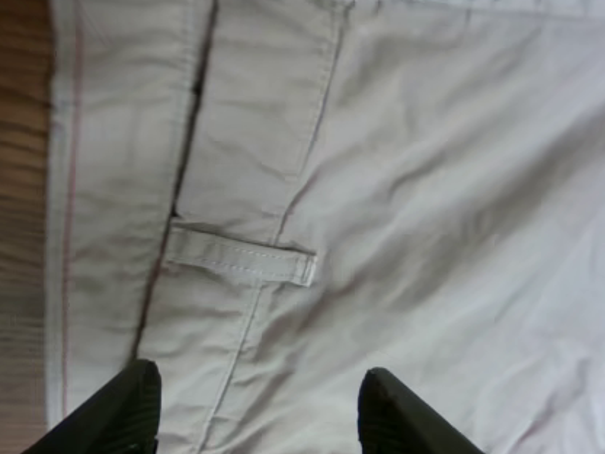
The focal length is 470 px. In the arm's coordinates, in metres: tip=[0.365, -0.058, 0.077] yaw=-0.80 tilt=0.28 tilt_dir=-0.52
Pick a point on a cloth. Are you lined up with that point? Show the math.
Cloth: at (389, 159)
Spot straight below the gripper: (198, 224)
Error right in the image ≈ 0.074 m
Error up in the image ≈ 0.020 m
Image right, in the arm's axes = (cos(yaw), sin(yaw)) = (cos(-0.80), sin(-0.80)) = (0.697, -0.717)
Image up, in the arm's axes = (-sin(yaw), cos(yaw)) = (0.717, 0.697)
Move = error right × image right + error up × image up = 0.074 × (0.697, -0.717) + 0.020 × (0.717, 0.697) = (0.066, -0.039) m
Goal = tip + move = (0.365, -0.058) + (0.066, -0.039) = (0.431, -0.097) m
Distance to move = √(0.066² + (-0.039)²) = 0.077 m
Lined up (within 0.02 m)? 0.077 ≥ 0.02, so no
